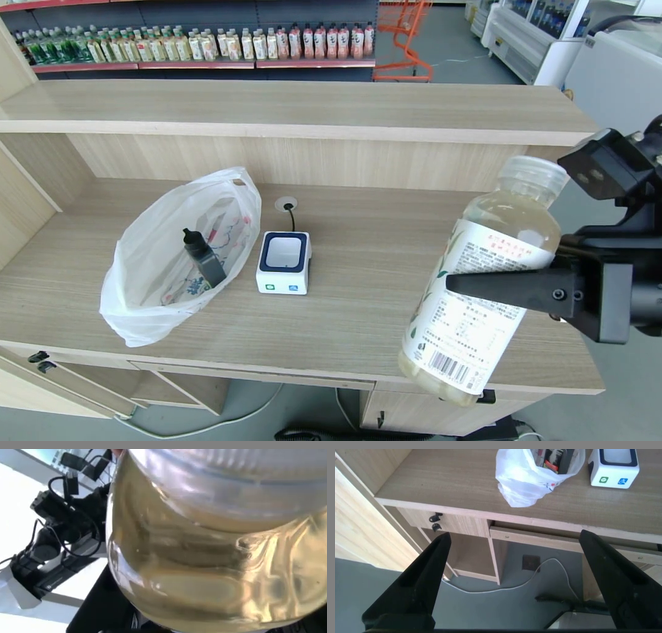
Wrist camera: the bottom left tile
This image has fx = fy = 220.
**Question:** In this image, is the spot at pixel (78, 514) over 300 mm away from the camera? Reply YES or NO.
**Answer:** YES

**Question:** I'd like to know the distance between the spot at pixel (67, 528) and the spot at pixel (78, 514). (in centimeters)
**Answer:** 4.5

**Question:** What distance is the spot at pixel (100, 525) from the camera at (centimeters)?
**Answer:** 55.1

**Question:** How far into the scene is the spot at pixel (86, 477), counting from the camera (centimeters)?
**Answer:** 427.6

